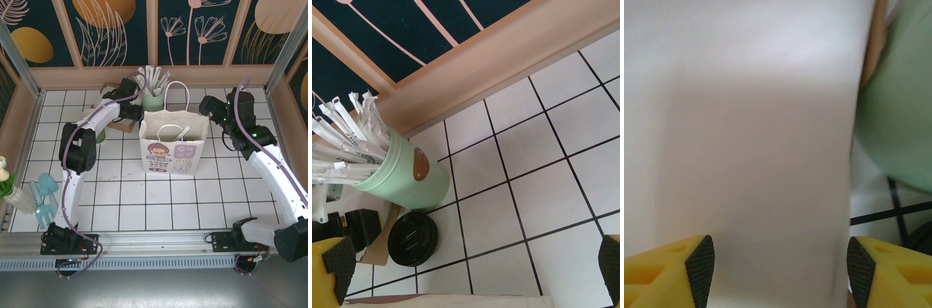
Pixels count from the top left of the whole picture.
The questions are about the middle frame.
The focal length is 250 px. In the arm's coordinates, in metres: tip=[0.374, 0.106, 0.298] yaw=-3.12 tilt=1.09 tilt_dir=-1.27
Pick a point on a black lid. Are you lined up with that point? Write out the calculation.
Black lid: pixel (413, 239)
Spot straight below the gripper: (586, 293)
Offset right in the picture ≈ -0.259 m
Offset up in the picture ≈ 0.095 m
Picture right, in the arm's axes = (cos(yaw), sin(yaw)) = (cos(-3.12), sin(-3.12)) = (-1.000, -0.022)
Picture up, in the arm's axes = (-sin(yaw), cos(yaw)) = (0.022, -1.000)
Move = offset right × picture right + offset up × picture up = -0.259 × (-1.000, -0.022) + 0.095 × (0.022, -1.000) = (0.261, -0.089) m
Target = tip + move = (0.374, 0.106) + (0.261, -0.089) = (0.635, 0.017) m
Distance to move = √(0.261² + (-0.089)²) = 0.276 m
Lined up (within 0.02 m)? 0.276 ≥ 0.02, so no
